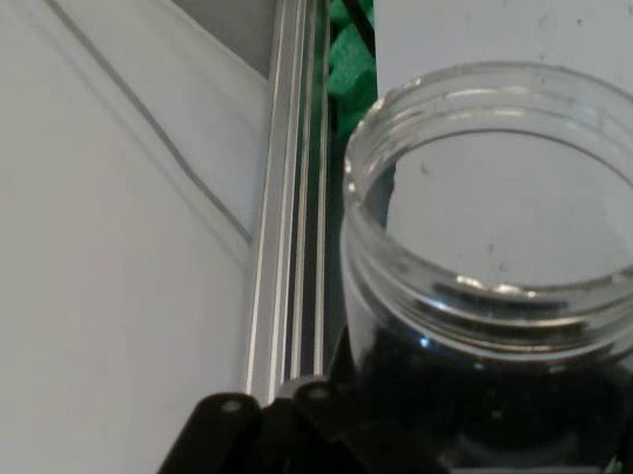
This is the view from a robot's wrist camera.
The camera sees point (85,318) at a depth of 590 millimeters.
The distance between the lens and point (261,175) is 814 millimeters.
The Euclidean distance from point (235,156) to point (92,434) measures 373 millimeters.
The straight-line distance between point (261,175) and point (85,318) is 291 millimeters.
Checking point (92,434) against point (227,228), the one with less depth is point (92,434).
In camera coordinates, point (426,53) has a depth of 667 millimeters.
